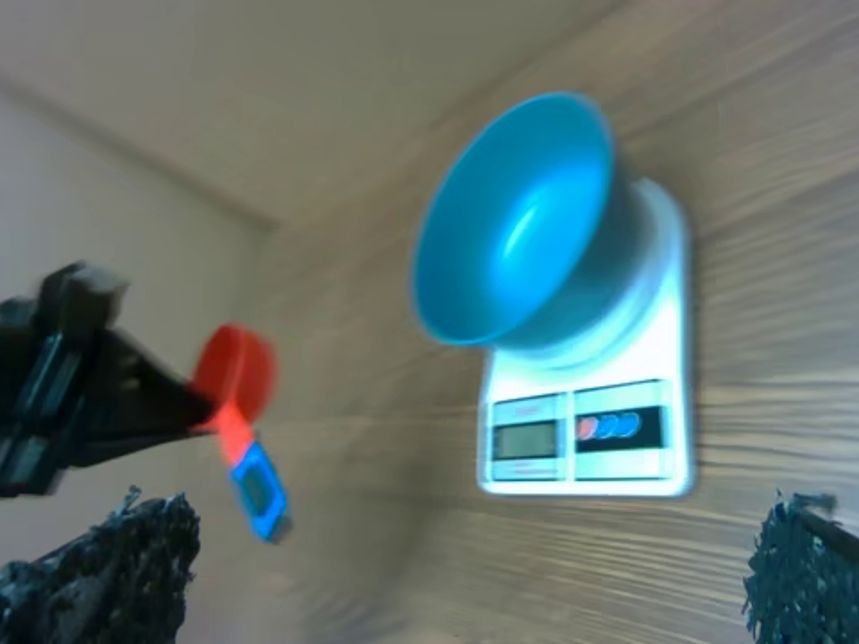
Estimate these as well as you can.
1. To back off from the blue bowl seen at <525, 256>, should the gripper slide right or left?
Left
2. In image coordinates, must the blue bowl seen at <525, 256> move up or down to reach the white scale seen at <584, 403>?
Down
3. Looking at this photo, which direction (right or left) should the gripper shift to avoid the white scale seen at <584, 403>?
Left
